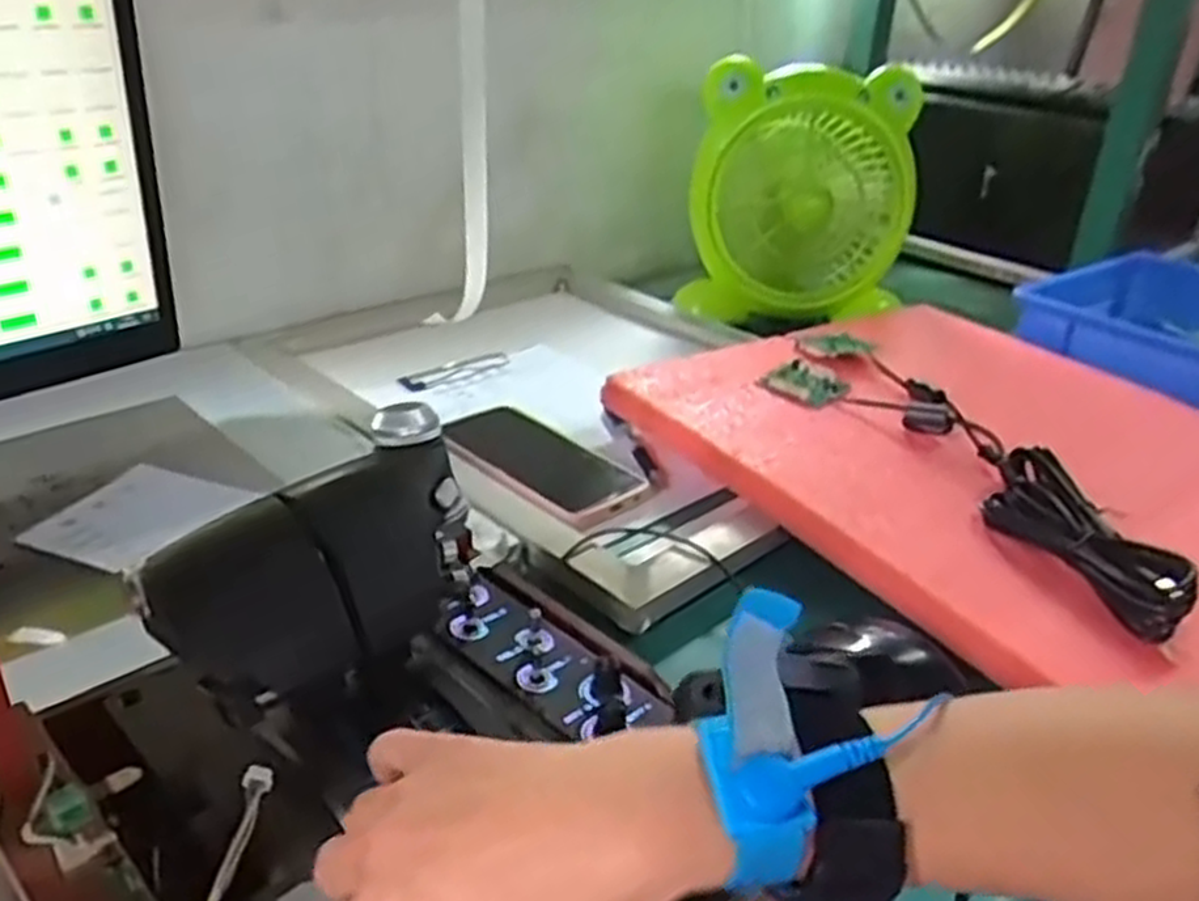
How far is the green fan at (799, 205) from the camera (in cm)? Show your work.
Opposite edges: (800, 63), (800, 322)
Real size ≈ 27.3 cm
Size in the image = 322 - 63 = 259 px
Focal length ≈ 970 px
Distance from the camera = focal length · real size / size in the image = 970 · 27.3 / 259 = 102.2 cm
